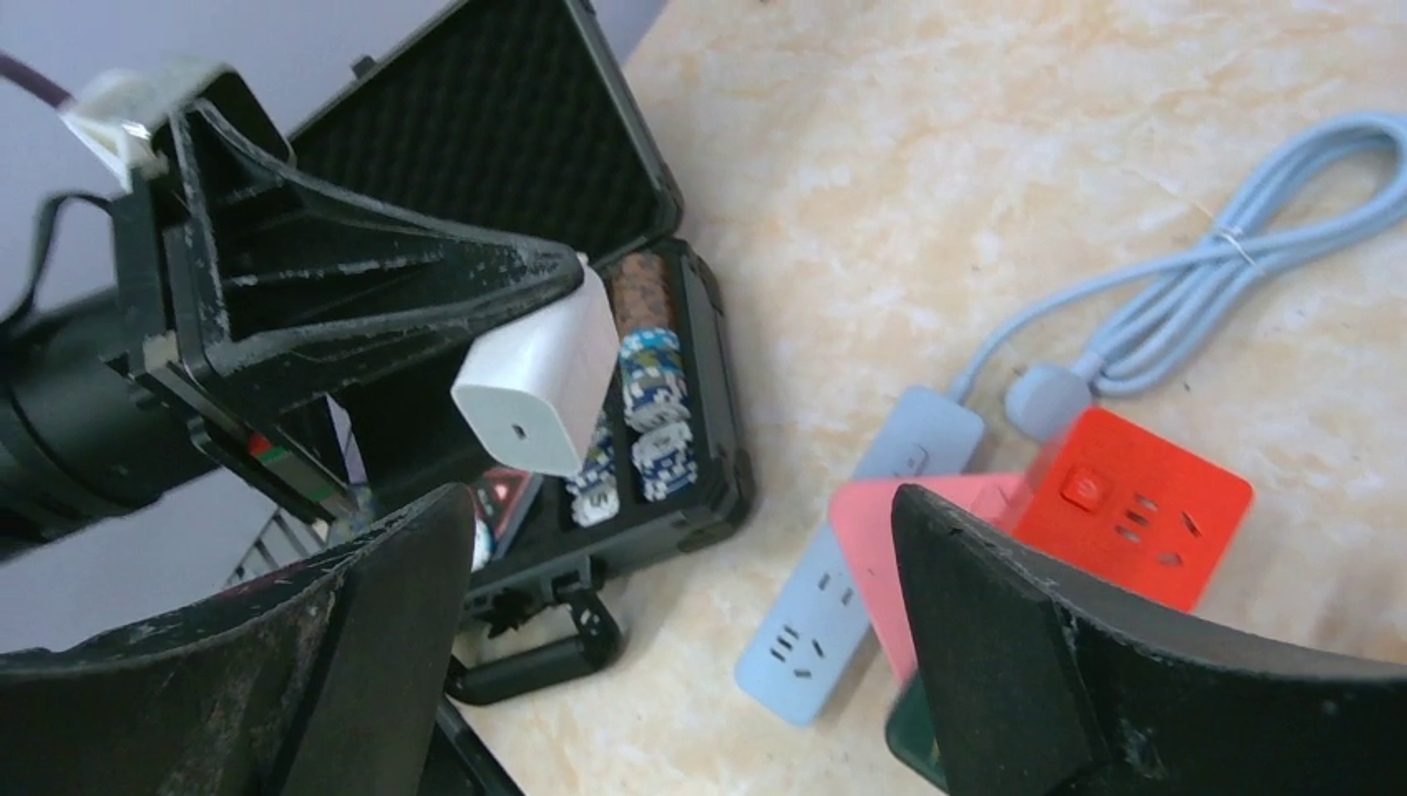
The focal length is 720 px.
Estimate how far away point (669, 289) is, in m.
0.47
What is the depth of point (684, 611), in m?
0.42
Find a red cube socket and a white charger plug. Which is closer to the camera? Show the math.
Red cube socket: pixel (1125, 506), depth ≈ 24.1 cm
White charger plug: pixel (530, 385), depth ≈ 16.7 cm
Compare the depths: 16.7 < 24.1
Closer: white charger plug
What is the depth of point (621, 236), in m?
0.51
